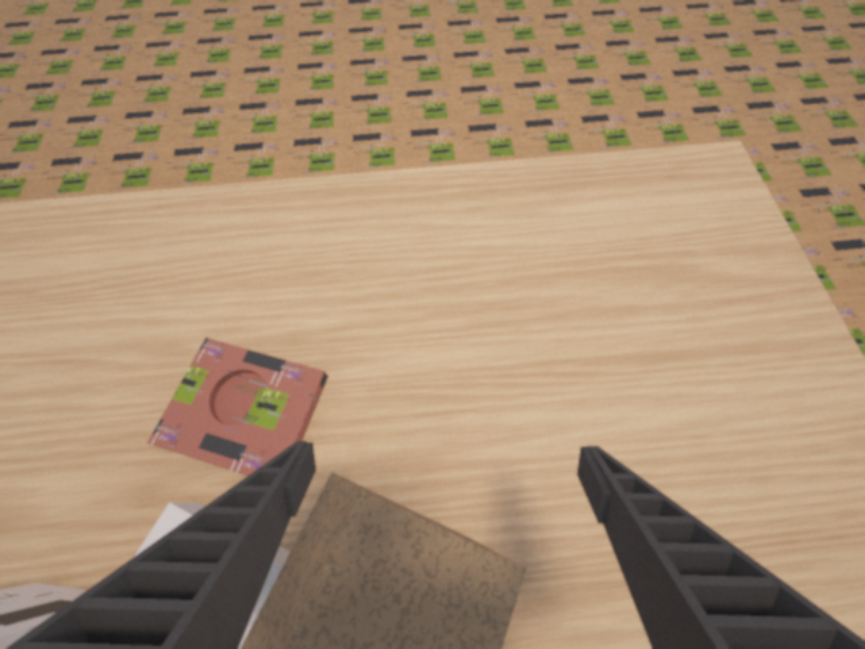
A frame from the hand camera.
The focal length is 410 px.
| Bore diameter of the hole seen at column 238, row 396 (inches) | 1.4 |
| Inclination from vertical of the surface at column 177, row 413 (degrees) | 90 |
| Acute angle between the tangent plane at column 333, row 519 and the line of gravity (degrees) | 30 |
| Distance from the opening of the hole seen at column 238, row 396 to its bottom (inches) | 0.3 |
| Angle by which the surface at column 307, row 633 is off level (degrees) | 30 |
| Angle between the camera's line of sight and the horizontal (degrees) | 66 |
